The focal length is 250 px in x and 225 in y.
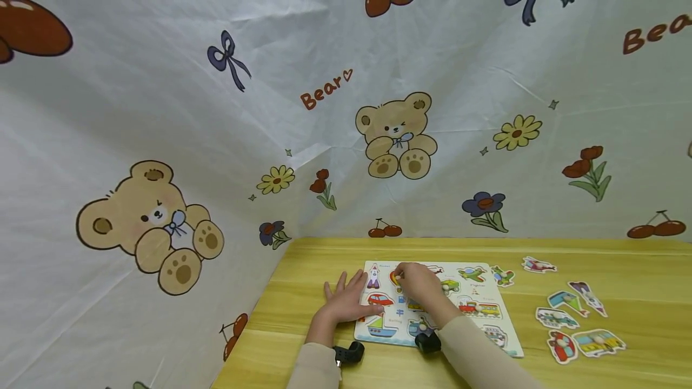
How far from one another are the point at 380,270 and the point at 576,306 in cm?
38.7

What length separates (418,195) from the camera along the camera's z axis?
2.123 feet

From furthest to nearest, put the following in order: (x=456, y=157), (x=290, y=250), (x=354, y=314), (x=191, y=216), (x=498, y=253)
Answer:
(x=290, y=250) > (x=498, y=253) > (x=456, y=157) > (x=354, y=314) > (x=191, y=216)

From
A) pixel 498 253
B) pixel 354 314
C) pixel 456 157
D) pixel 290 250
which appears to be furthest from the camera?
pixel 290 250

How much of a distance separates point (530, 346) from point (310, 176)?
59.5cm

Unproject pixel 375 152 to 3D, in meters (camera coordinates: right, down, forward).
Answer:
(0.076, -0.108, 0.591)

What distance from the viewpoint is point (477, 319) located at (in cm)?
49.7

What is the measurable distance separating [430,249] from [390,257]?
0.364ft

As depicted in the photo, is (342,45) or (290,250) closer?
(342,45)

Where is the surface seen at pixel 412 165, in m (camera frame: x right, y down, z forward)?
(0.167, -0.078, 0.610)

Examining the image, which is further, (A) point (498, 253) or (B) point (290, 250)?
(B) point (290, 250)

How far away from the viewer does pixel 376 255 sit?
69.6 centimetres

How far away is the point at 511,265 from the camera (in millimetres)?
596

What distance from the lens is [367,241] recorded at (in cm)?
75.8

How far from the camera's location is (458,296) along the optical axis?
21.39 inches

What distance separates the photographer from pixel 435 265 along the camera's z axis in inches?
24.94

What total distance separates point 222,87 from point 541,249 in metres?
0.790

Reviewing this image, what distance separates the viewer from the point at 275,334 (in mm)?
539

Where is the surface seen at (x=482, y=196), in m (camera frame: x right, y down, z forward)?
(0.341, 0.006, 0.620)

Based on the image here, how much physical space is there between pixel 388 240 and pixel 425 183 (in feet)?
0.744

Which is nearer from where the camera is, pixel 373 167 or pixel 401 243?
pixel 373 167

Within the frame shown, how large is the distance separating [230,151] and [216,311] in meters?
0.340

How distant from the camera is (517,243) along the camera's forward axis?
655 mm
